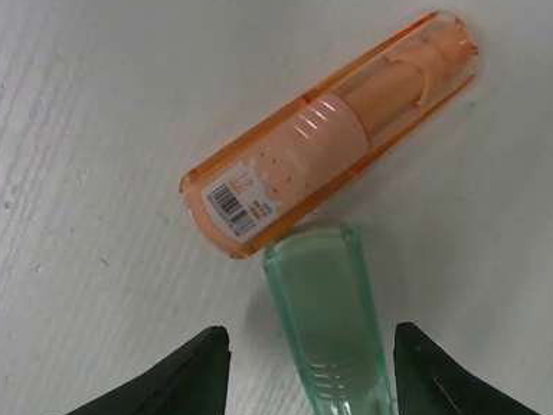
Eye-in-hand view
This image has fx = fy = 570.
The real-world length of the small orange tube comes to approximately 0.083 metres.
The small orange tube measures 0.024 metres across.
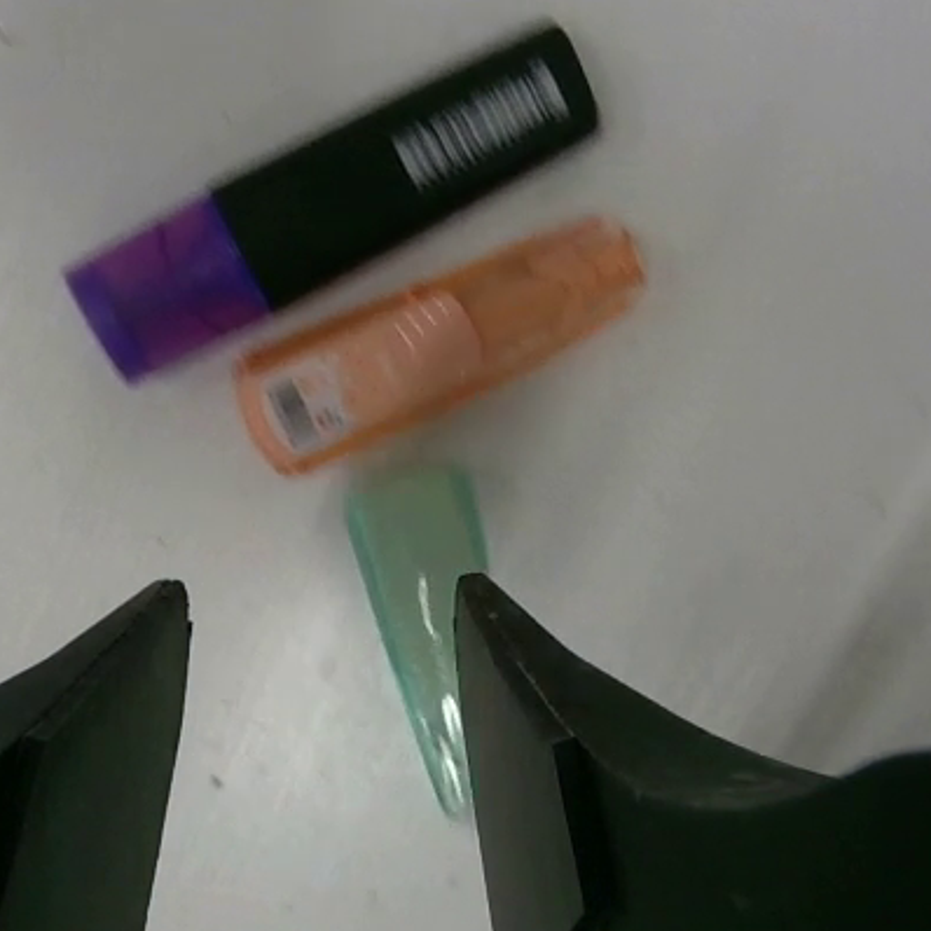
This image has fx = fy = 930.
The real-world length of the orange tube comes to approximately 0.084 metres.
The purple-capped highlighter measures 0.023 metres across.
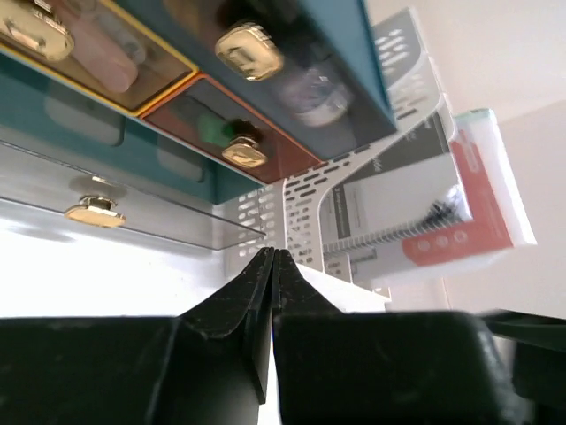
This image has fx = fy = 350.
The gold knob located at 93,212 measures 0.022 metres across.
